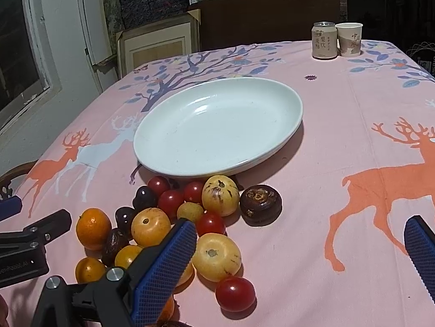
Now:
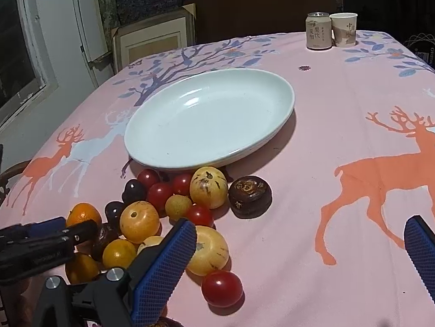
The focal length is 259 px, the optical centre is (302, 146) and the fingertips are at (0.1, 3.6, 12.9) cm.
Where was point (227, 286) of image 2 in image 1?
[240, 291]
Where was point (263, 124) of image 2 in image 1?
[271, 134]
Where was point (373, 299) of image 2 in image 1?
[378, 304]
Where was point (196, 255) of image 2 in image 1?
[208, 261]
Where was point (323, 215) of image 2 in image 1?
[332, 223]
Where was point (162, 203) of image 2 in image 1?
[173, 210]
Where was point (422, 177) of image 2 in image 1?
[425, 187]
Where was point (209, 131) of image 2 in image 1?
[218, 139]
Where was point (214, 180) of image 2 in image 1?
[226, 189]
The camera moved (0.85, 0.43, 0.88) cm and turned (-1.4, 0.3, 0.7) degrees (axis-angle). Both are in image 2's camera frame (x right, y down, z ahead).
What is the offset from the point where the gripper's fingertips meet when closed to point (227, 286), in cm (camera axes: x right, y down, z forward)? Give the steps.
In image 1: (240, 291)
Lens distortion: too large to triangulate
Estimated depth ≈ 15.9 cm
Right of the camera ≈ -5.3 cm
Down from the camera ≈ 9.9 cm
From the fingertips = (right, down, depth) - fingertips = (-5.3, 9.9, 15.9) - (0.1, 3.6, 12.9) = (-5.4, 6.3, 3.0) cm
Is that point where the fingertips would close? no
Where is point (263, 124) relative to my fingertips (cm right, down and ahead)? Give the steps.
In image 1: (271, 134)
Lens distortion: small
Without the rotation = (271, 134) rotated by (1.4, -0.3, -0.7) degrees = (269, 128)
Parallax in x = 269 - 263 = 6 px, too small to triangulate
Estimated depth ≈ 35.2 cm
Right of the camera = (x - centre x) · depth / focal length = (263 - 302) · 35.2 / 259 = -5.3 cm
Down from the camera = (y - centre y) · depth / focal length = (124 - 146) · 35.2 / 259 = -3.0 cm
From the fingertips = (right, down, depth) - fingertips = (-5.3, -3.0, 35.2) - (0.1, 3.6, 12.9) = (-5.4, -6.6, 22.3) cm
Is that point where the fingertips would close? no
